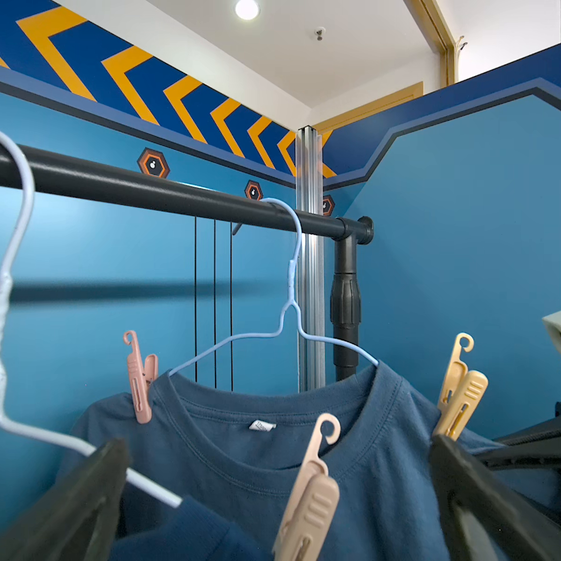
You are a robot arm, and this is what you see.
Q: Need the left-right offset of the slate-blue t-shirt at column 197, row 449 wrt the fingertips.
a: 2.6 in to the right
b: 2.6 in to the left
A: b: 2.6 in to the left
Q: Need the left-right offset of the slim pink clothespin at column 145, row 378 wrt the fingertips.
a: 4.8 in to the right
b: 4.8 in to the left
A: b: 4.8 in to the left
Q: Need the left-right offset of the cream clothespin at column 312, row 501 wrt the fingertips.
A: 0.5 in to the right
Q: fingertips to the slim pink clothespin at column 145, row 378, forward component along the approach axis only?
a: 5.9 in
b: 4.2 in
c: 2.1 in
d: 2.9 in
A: a: 5.9 in
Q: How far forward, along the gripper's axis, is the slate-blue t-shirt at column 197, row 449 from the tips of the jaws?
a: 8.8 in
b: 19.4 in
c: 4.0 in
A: c: 4.0 in
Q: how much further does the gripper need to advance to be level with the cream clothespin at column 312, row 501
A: 0.5 in
